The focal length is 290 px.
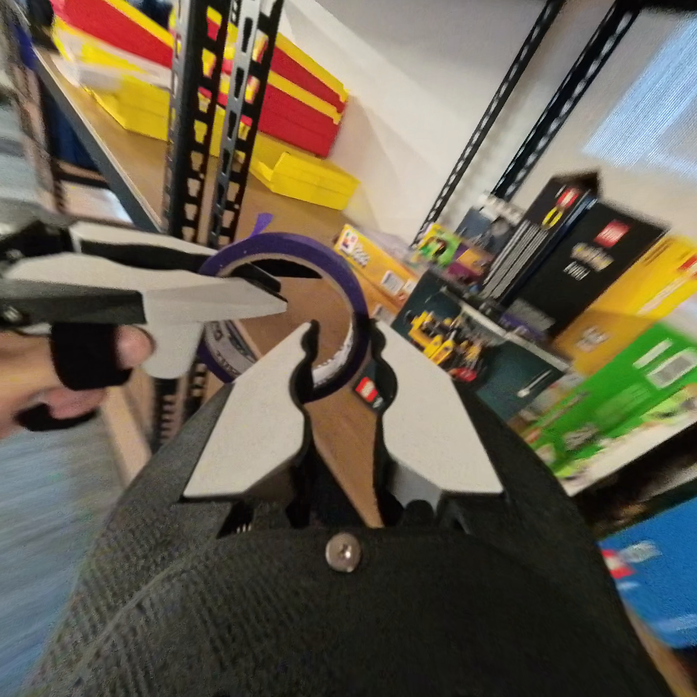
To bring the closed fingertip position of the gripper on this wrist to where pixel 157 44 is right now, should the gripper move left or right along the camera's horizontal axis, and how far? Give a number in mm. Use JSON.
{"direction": "left", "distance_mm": 585}

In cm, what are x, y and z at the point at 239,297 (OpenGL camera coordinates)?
(-5.3, 2.4, -14.1)

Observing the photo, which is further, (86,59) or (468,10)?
(86,59)

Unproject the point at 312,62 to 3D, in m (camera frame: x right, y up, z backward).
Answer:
(-0.097, 0.759, -0.777)

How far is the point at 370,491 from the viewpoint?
227mm

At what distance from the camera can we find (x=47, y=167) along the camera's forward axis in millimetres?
1298

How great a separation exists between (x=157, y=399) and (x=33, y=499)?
95.5cm

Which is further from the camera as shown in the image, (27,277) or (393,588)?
(27,277)

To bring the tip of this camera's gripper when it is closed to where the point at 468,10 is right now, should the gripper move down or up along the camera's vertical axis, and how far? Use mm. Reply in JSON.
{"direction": "up", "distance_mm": 739}

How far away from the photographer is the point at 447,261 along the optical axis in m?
0.55

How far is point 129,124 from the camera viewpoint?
0.66m

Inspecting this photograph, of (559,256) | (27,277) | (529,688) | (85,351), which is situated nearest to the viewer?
(529,688)

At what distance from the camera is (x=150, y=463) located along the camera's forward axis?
6.9 centimetres

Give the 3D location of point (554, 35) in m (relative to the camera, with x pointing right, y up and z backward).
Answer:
(0.392, 0.597, -0.558)

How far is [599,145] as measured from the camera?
1.773 ft

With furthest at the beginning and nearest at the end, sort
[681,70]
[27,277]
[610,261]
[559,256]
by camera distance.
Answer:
[681,70] → [559,256] → [610,261] → [27,277]

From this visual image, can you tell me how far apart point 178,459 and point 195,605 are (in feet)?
0.11

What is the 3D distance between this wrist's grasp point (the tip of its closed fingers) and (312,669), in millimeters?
127

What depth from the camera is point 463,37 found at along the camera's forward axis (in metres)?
0.67

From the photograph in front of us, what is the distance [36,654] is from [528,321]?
57.04 inches

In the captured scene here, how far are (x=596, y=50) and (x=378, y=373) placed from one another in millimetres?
794

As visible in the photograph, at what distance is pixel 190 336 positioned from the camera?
146mm

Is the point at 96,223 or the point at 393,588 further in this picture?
the point at 96,223

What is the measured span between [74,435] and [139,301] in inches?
61.82

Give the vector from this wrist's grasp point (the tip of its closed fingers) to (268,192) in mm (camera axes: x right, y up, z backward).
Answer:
(-210, 398, -618)

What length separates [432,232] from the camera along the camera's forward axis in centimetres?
55.5

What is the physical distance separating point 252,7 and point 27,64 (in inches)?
130.06
